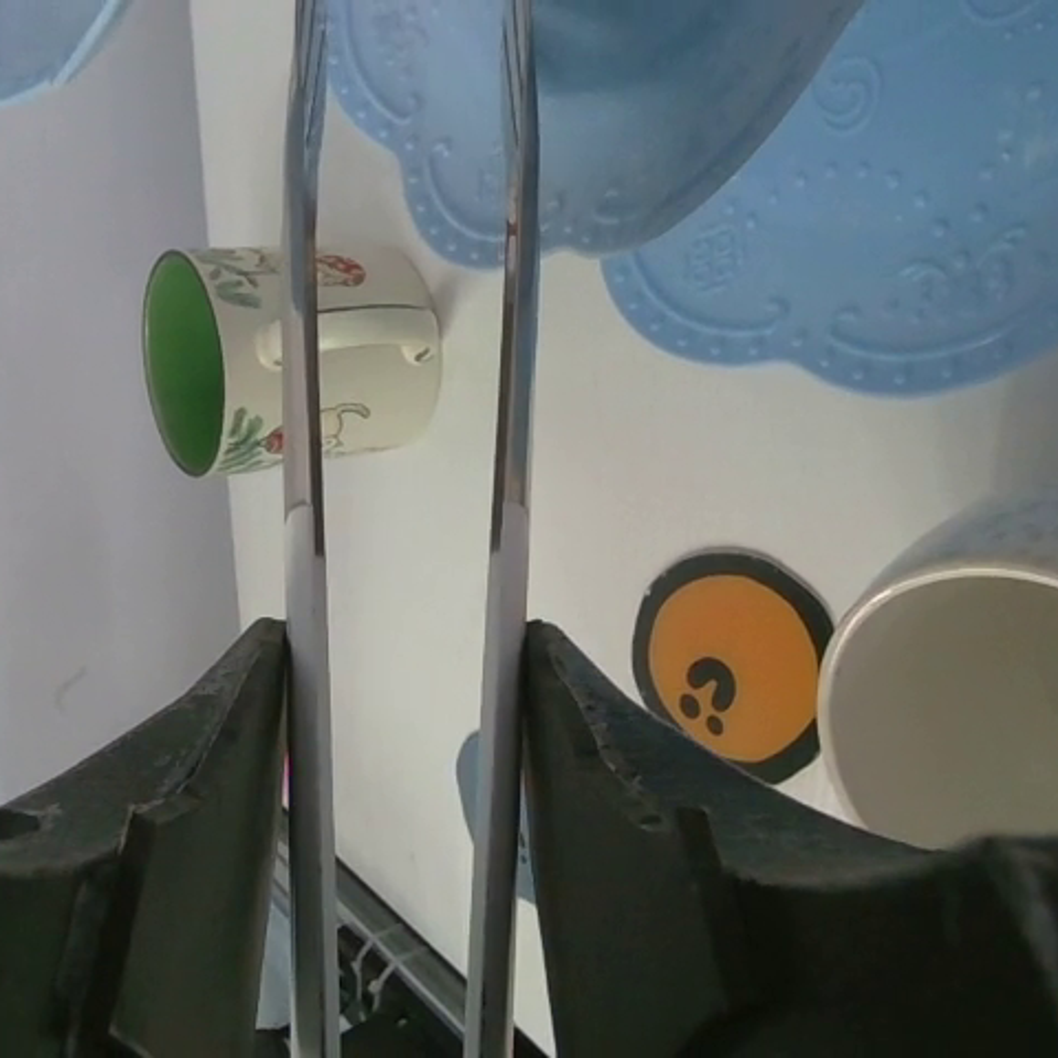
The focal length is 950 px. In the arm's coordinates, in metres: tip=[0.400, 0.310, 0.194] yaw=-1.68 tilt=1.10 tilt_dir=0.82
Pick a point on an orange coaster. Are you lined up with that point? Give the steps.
Orange coaster: pixel (732, 627)
Going straight down, the gripper lands at: (1008, 472)
Gap right in the picture ~ -0.077 m
Gap up in the picture ~ -0.074 m
Picture right, in the arm's axes = (cos(yaw), sin(yaw)) = (cos(-1.68), sin(-1.68)) = (-0.109, -0.994)
Picture up, in the arm's axes = (-sin(yaw), cos(yaw)) = (0.994, -0.109)
Move = gap right * picture right + gap up * picture up = -0.077 * (-0.109, -0.994) + (-0.074) * (0.994, -0.109) = (-0.065, 0.085) m
Target = tip + move = (0.400, 0.310) + (-0.065, 0.085) = (0.335, 0.395) m
Length of the move = sqrt((-0.065)**2 + 0.085**2) = 0.107 m
Lined up (within 0.02 m)? 0.107 >= 0.02, so no
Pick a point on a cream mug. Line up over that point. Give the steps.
Cream mug: pixel (214, 287)
Going straight down, the gripper lands at: (1008, 472)
Gap right in the picture ~ -0.270 m
Gap up in the picture ~ 0.031 m
Picture right, in the arm's axes = (cos(yaw), sin(yaw)) = (cos(-1.68), sin(-1.68)) = (-0.109, -0.994)
Picture up, in the arm's axes = (-sin(yaw), cos(yaw)) = (0.994, -0.109)
Move = gap right * picture right + gap up * picture up = -0.270 * (-0.109, -0.994) + 0.031 * (0.994, -0.109) = (0.060, 0.265) m
Target = tip + move = (0.400, 0.310) + (0.060, 0.265) = (0.460, 0.575) m
Length of the move = sqrt(0.060**2 + 0.265**2) = 0.272 m
Lined up before the move (within 0.02 m)? 0.272 >= 0.02, so no
